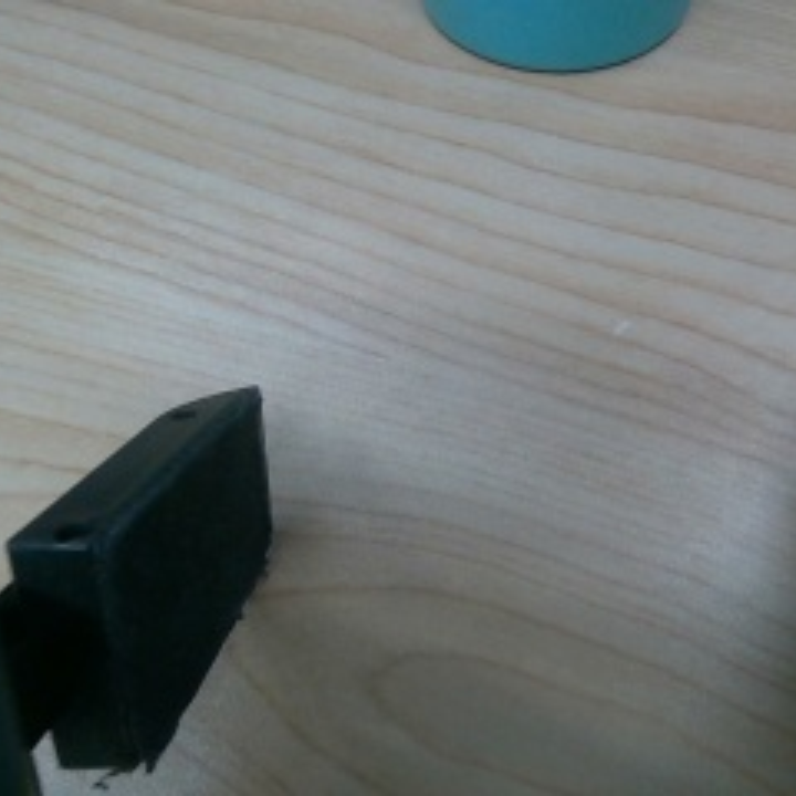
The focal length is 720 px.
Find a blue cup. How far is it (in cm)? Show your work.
Pixel: (532, 34)
Opposite edges: (446, 36), (668, 36)
Apparent span = 668 - 446 = 222 px
Real span: about 4.4 cm
Depth = focal length * real span / apparent span = 720 * 4.4 / 222 = 14.3 cm
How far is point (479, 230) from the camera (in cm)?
12.5
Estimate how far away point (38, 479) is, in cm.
10.4
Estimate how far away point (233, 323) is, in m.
0.116
